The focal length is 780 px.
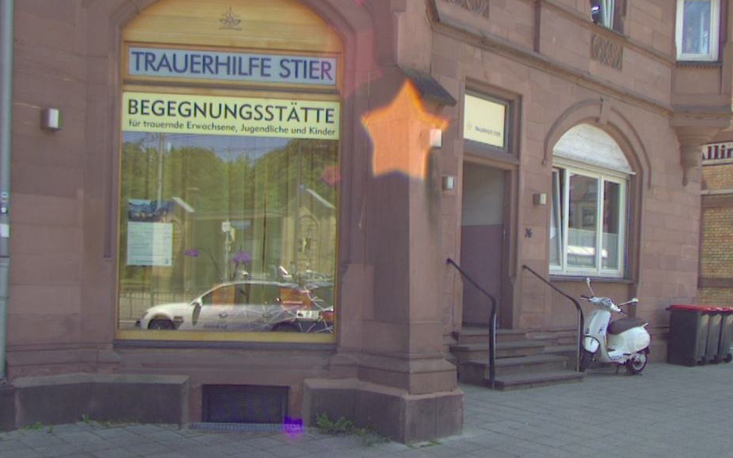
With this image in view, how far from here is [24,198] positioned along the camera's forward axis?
21.2 ft

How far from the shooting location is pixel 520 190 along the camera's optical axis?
11.7 meters

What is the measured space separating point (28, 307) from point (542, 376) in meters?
6.46

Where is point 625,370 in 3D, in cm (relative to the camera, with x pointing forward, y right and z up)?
(1254, 406, -217)

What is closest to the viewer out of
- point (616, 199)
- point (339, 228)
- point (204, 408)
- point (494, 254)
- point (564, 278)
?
point (204, 408)

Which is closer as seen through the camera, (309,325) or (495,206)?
(309,325)

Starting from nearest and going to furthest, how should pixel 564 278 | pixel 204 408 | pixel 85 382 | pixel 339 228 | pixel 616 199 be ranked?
pixel 85 382 < pixel 204 408 < pixel 339 228 < pixel 564 278 < pixel 616 199

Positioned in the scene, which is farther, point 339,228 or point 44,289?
point 339,228

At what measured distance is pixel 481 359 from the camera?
1008 cm

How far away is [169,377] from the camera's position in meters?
6.75

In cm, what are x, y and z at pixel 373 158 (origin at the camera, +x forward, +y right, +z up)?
(731, 5, 62)

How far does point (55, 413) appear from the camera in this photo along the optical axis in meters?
6.34

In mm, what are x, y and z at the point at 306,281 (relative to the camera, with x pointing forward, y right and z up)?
(7816, -621, -508)

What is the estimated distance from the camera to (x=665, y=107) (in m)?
14.8

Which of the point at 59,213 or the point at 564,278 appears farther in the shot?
the point at 564,278

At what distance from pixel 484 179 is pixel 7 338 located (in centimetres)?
768

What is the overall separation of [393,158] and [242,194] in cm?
162

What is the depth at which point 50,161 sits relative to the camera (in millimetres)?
6644

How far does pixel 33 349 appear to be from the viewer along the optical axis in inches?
254

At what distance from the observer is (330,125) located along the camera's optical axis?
24.8 feet

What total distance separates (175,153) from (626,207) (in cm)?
941

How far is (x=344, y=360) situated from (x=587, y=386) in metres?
4.55

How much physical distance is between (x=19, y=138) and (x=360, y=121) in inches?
118
